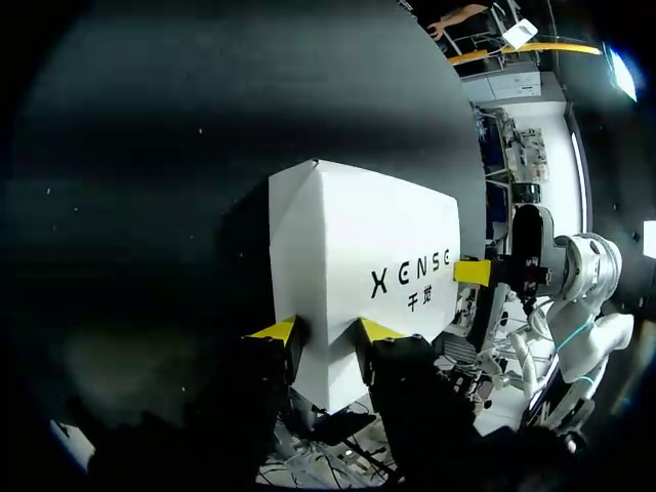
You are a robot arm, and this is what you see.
The surface at x=322, y=370 is how far from the camera? No need to be exact.
I'd say 10 cm.
What's the distance from my viewpoint to the surface at x=160, y=340? No need to be exact.
8 cm or so.
Is the surface at x=362, y=282 farther from the camera than the surface at x=414, y=159, or is it the other way around?
I think the surface at x=414, y=159.
Find the depth of the surface at x=488, y=197. No need to be exact.
The surface at x=488, y=197 sits about 331 cm away.
